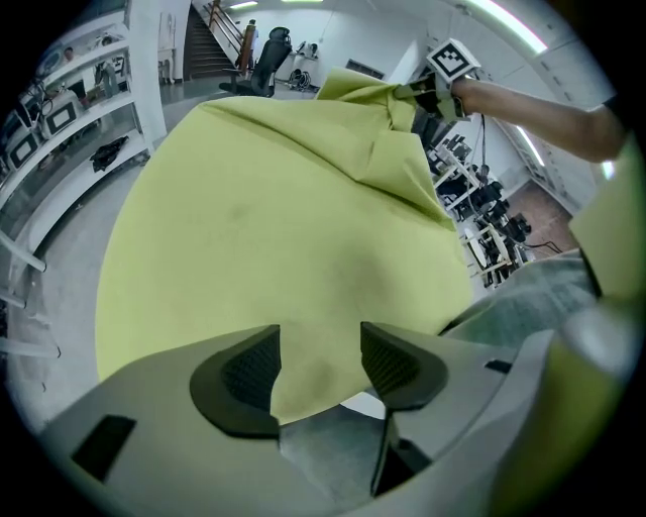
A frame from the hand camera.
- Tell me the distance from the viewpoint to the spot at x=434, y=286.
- 0.225 m
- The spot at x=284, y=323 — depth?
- 0.131 m
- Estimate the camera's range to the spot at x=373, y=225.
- 0.232 m
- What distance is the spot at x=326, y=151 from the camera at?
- 0.270 m
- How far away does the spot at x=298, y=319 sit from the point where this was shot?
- 0.135 m
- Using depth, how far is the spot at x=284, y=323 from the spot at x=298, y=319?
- 0.014 m
